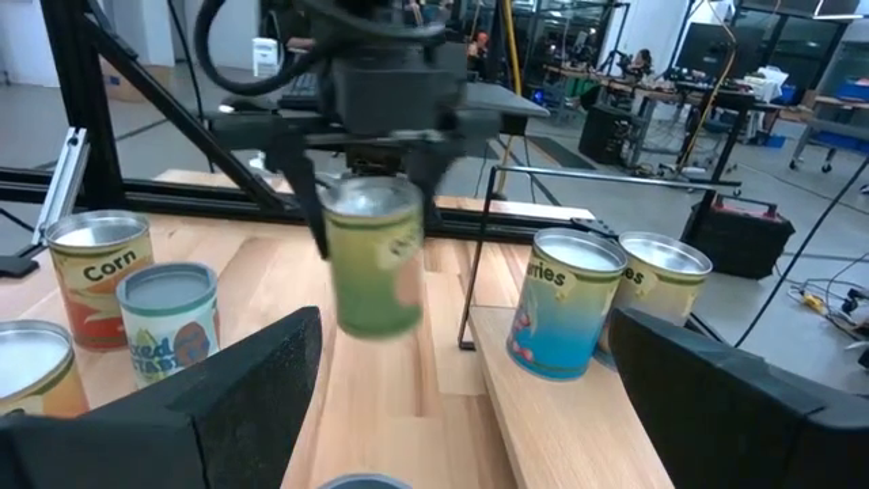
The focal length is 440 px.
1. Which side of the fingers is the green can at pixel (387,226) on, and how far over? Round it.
4 centimeters to the left, approximately.
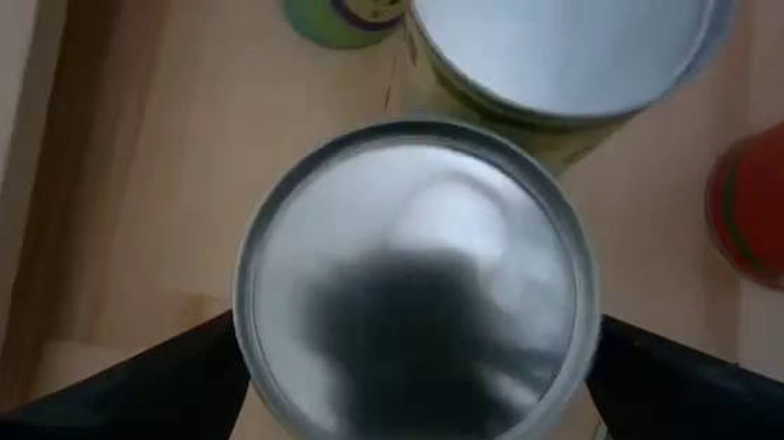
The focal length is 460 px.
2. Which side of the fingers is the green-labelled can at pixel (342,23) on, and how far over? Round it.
3 centimeters to the left, approximately.
